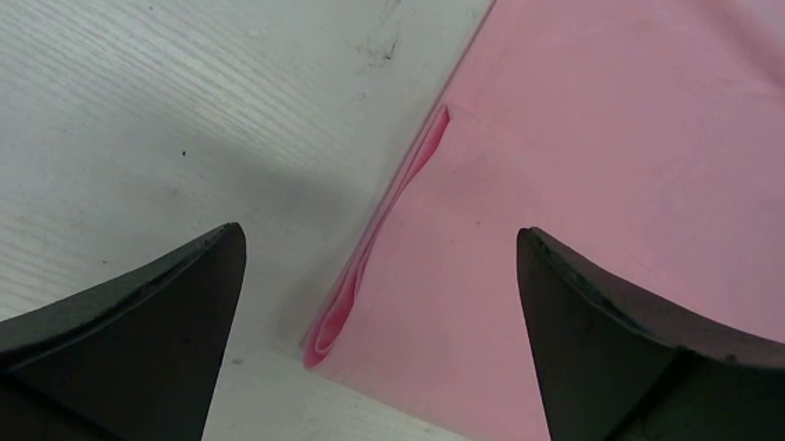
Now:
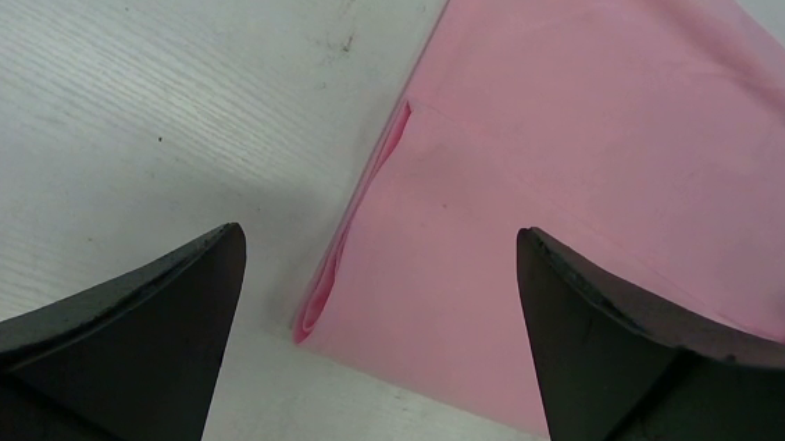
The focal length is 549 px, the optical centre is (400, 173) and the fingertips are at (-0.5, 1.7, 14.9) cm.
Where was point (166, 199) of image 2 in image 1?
[187, 219]
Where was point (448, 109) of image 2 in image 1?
[488, 116]
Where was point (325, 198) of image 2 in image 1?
[353, 214]
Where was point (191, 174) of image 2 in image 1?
[215, 193]
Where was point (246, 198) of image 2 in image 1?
[272, 217]
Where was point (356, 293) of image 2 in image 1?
[377, 314]
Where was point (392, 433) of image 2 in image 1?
out of view
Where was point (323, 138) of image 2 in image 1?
[359, 153]
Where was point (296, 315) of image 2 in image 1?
[308, 334]
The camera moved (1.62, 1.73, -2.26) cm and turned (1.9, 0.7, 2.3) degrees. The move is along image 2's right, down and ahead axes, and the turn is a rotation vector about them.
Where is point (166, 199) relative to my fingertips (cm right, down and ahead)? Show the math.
In image 1: (187, 219)
Lens distortion: small
Without the rotation = (187, 219) rotated by (-1.9, -0.7, -2.3) degrees = (181, 246)
Shift in y = 246 - 199 = 47 px
Pixels from centre = 246 - 173 = 73 px
Depth = (focal length · move down - pixels from centre · move ahead) / shift = (549 · 1.73 - 73 · (-2.26)) / 47 = (949.77 - (-164.98)) / 47 = 1114.75 / 47 = 23.7 cm
Right of the camera = (x - centre x) · depth / focal length = (166 - 400) · 23.7 / 549 = -10.1 cm
Down from the camera = (y - centre y) · depth / focal length = (199 - 173) · 23.7 / 549 = 1.1 cm
From the fingertips = (right, down, depth) - fingertips = (-10.1, 1.1, 23.7) - (-0.5, 1.7, 14.9) = (-9.6, -0.6, 8.8) cm
Between the fingers? no
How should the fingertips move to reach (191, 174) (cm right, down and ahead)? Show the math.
In image 1: (215, 193)
Lens distortion: small
Without the rotation = (215, 193) rotated by (-1.9, -0.7, -2.3) degrees = (208, 219)
Shift in y = 219 - 174 = 45 px
Pixels from centre = 219 - 173 = 46 px
Depth = (focal length · move down - pixels from centre · move ahead) / shift = (549 · 1.73 - 46 · (-2.26)) / 45 = (949.77 - (-103.96)) / 45 = 1053.73 / 45 = 23.4 cm
Right of the camera = (x - centre x) · depth / focal length = (191 - 400) · 23.4 / 549 = -8.9 cm
Down from the camera = (y - centre y) · depth / focal length = (174 - 173) · 23.4 / 549 = 0.0 cm
From the fingertips = (right, down, depth) - fingertips = (-8.9, 0.0, 23.4) - (-0.5, 1.7, 14.9) = (-8.4, -1.7, 8.5) cm
Between the fingers? no
